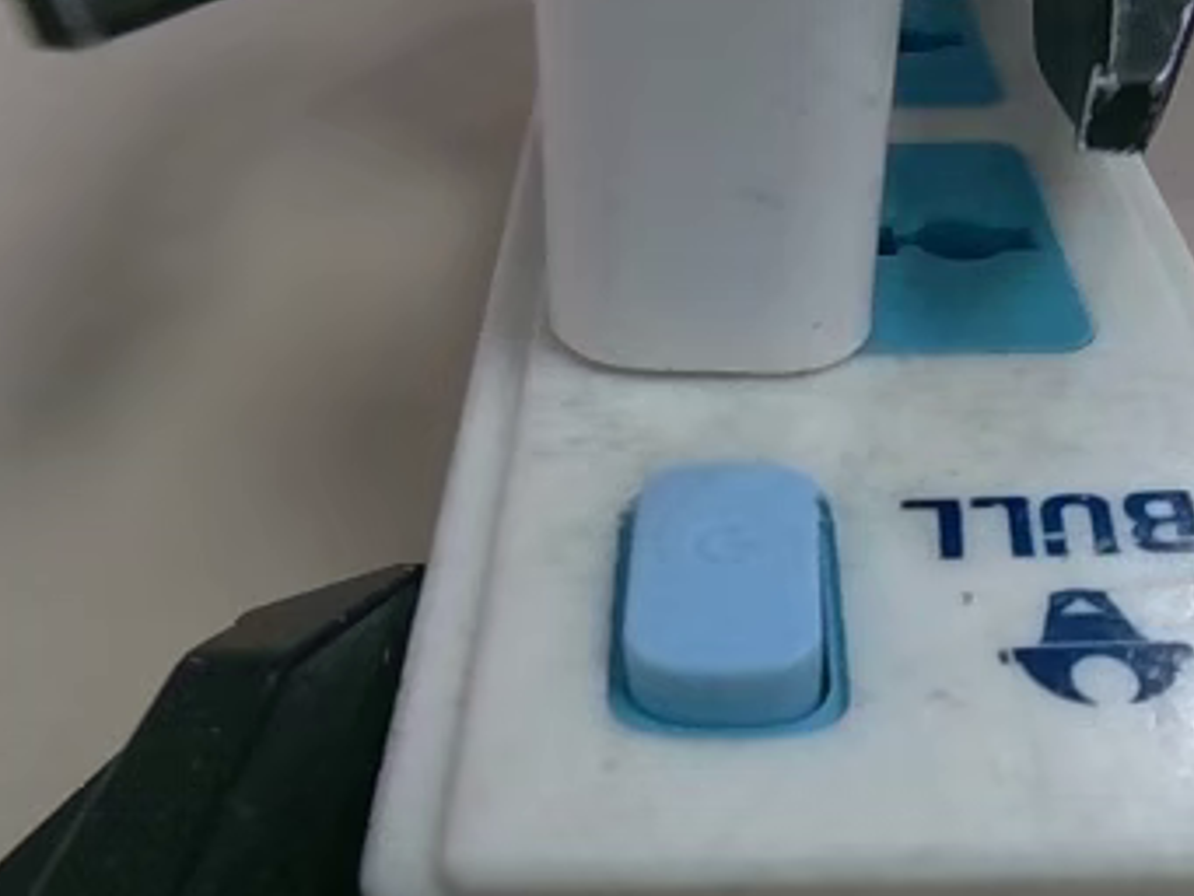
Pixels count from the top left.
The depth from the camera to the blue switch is 7.7 centimetres.
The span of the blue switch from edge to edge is 1.2 centimetres.
